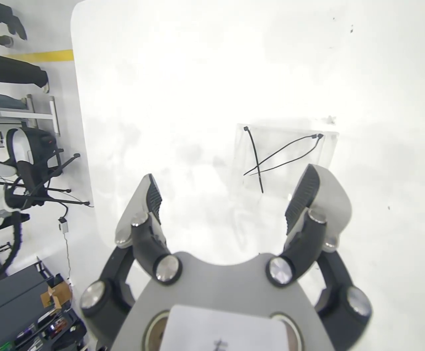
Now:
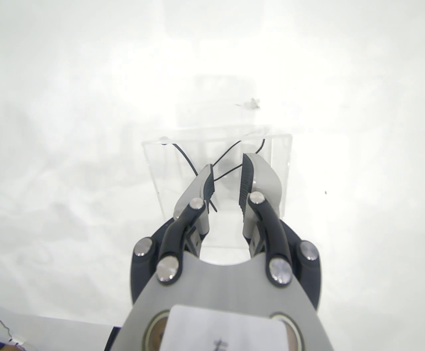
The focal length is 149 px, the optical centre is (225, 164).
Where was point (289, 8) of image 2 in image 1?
[372, 58]
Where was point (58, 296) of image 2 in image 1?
hidden
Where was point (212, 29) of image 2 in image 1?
[307, 70]
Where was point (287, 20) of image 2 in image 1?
[369, 66]
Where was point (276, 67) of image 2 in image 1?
[354, 96]
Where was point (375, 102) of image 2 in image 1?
out of view
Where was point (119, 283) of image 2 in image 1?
[179, 243]
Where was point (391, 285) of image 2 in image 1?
out of view
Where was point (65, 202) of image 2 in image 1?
[169, 170]
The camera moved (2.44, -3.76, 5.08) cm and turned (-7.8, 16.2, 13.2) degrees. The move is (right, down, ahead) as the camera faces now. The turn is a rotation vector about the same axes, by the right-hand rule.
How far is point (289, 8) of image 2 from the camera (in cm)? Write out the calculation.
Match in image 1: (372, 58)
Lens distortion: small
With the camera's turn undone = (372, 58) rotated by (7.8, -16.2, -13.2) degrees = (291, 24)
Parallax in y = 24 − 8 = 16 px
Pixels from centre = 24 − 164 = -140 px
Depth = (focal length × move down − pixels from centre × move ahead) ÷ parallax = (149 × (-3.76) − (-140) × 5.08) ÷ 16 = (-560.24 − (-711.2)) ÷ 16 = 150.96 ÷ 16 = 9.4 cm
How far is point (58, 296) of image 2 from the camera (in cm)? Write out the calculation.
Match in image 1: hidden, so can't triangulate
Estimated depth ≈ 25.2 cm
